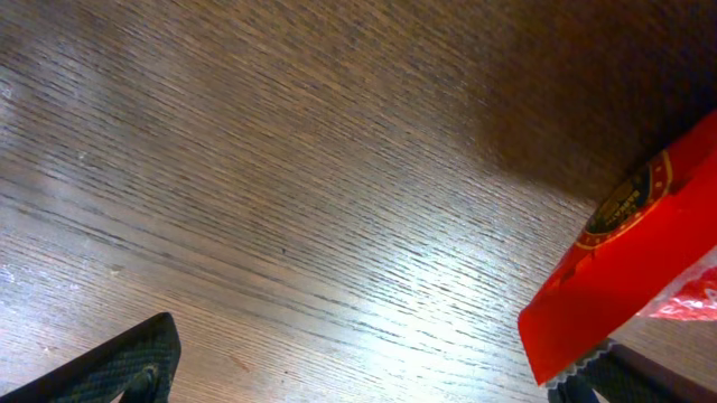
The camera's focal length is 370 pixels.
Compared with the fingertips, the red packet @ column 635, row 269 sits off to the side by 2.2 inches to the right.
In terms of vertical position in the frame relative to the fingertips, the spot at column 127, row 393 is further down.
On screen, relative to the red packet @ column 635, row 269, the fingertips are lower.
